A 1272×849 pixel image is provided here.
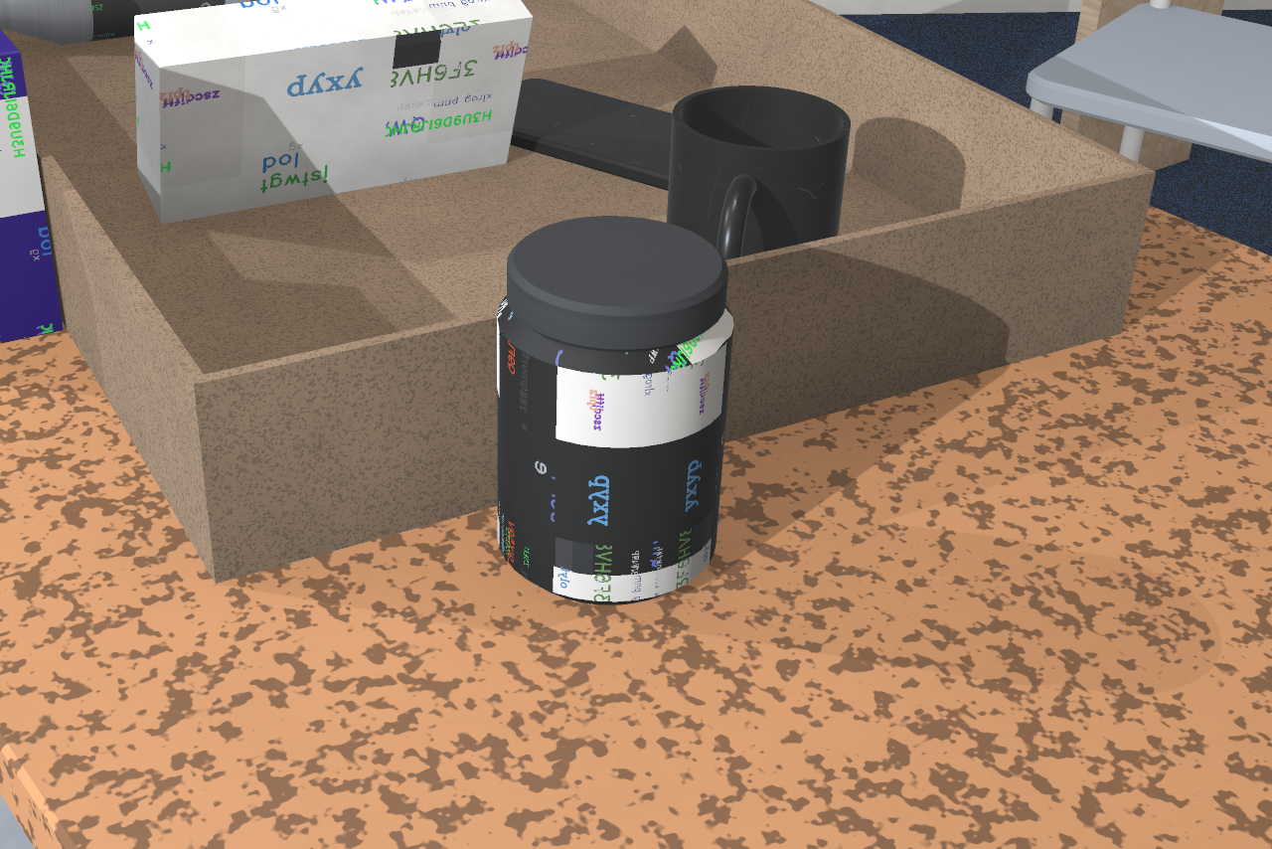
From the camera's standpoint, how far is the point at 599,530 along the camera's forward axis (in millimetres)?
523

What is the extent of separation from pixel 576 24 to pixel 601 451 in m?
0.596

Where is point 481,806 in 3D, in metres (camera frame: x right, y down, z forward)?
(-0.043, 0.106, 0.465)

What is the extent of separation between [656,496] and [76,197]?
259mm

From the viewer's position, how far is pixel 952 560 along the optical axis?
57.5cm

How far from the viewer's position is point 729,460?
62.4 centimetres

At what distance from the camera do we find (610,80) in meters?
0.961

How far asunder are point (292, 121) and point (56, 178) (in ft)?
0.494

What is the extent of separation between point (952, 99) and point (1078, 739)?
14.63 inches

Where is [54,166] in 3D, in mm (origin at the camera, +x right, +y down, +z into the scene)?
(-223, -99, 644)

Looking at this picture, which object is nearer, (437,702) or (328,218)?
(437,702)

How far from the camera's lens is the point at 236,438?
52.5 centimetres

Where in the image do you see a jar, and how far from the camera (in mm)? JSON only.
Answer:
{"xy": [611, 407], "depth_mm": 500}

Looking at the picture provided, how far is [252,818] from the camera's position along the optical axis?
45.8 centimetres

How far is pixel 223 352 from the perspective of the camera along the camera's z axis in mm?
672

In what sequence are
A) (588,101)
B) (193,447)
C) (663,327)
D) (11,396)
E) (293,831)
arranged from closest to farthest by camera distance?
(293,831) → (663,327) → (193,447) → (11,396) → (588,101)

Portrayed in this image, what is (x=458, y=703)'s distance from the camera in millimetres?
502

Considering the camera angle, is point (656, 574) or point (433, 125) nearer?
point (656, 574)
